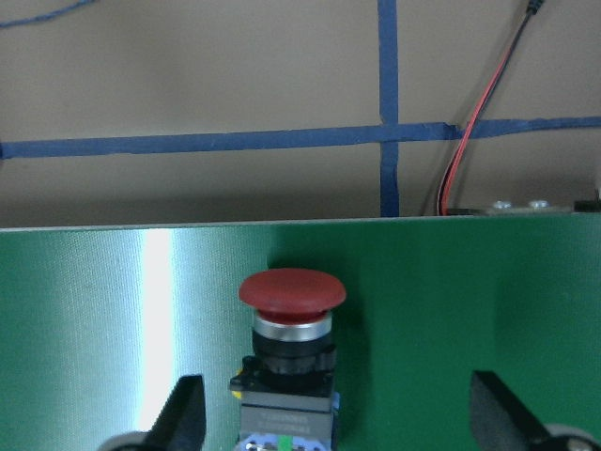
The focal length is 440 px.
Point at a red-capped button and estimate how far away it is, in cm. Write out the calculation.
Location: (286, 295)
Edge pixels: (239, 295), (345, 295)
Size in the image = 345 − 239 = 106 px
Physical size ≈ 4.0 cm
Distance from the camera = focal length × physical size / size in the image = 440 × 4.0 / 106 = 16.6 cm
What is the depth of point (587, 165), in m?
0.235
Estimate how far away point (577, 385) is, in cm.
17.3
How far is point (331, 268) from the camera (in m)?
0.181
